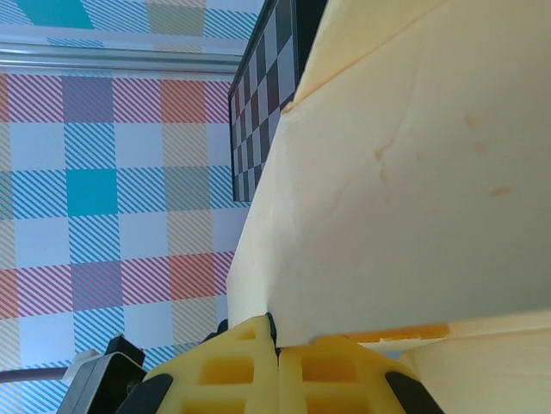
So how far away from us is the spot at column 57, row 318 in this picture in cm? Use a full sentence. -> Relative to the camera, the spot at column 57, row 318 sits at a depth of 61.2cm.
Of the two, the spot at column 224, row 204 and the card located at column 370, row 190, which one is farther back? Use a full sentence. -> Given the spot at column 224, row 204 and the card located at column 370, row 190, the farther one from the lens is the spot at column 224, row 204.
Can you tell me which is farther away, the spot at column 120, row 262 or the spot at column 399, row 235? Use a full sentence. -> Of the spot at column 120, row 262 and the spot at column 399, row 235, the more distant from the viewpoint is the spot at column 120, row 262.
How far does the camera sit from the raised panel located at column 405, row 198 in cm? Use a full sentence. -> The raised panel located at column 405, row 198 is at a depth of 5.0cm.
